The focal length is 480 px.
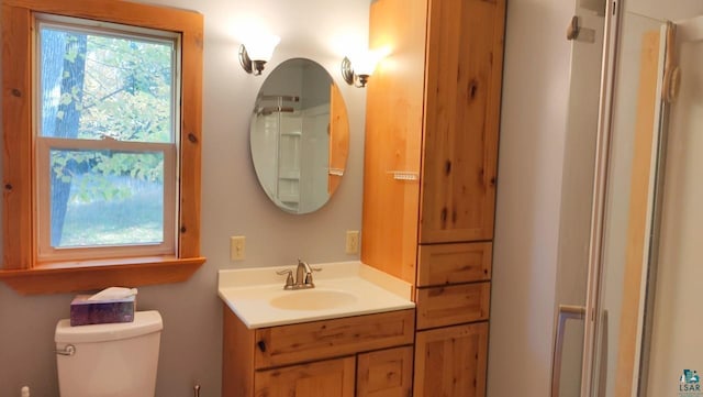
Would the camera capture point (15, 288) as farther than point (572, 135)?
Yes

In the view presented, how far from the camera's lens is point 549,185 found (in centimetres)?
198

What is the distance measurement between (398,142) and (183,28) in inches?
43.2

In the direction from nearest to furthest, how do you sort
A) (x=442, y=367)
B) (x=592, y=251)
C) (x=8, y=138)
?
1. (x=592, y=251)
2. (x=8, y=138)
3. (x=442, y=367)

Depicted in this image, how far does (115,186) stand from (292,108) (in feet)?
2.93

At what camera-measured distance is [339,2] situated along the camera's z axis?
248 centimetres

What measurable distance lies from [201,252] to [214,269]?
11 cm

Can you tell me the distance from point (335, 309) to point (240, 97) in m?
1.09

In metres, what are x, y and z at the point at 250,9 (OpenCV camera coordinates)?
(-0.48, -0.90, 2.29)

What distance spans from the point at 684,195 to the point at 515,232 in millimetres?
1092

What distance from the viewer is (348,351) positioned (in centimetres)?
201

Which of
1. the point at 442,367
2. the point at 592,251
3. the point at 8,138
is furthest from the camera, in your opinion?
the point at 442,367

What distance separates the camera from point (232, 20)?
7.39 ft

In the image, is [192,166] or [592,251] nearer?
[592,251]

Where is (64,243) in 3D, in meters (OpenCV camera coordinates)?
(-1.25, 0.20, 2.09)

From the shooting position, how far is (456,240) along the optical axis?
223 cm

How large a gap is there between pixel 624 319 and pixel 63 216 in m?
2.12

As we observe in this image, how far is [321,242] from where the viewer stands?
2537mm

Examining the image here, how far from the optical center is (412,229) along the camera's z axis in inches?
86.6

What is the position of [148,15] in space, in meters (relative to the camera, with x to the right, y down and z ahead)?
(-0.87, -0.79, 2.08)

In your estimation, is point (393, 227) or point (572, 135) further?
point (393, 227)

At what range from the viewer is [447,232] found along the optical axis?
221 centimetres

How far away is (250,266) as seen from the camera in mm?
2369
